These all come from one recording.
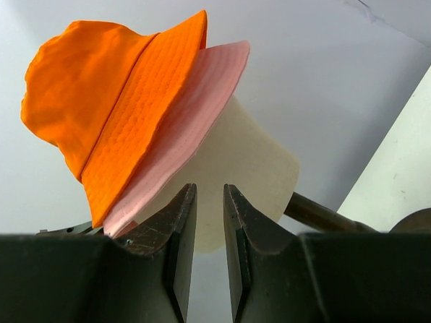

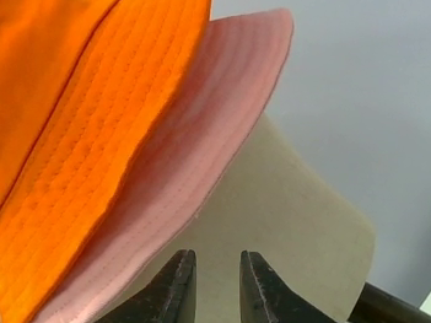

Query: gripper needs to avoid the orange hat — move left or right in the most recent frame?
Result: Right
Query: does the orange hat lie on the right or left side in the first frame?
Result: Left
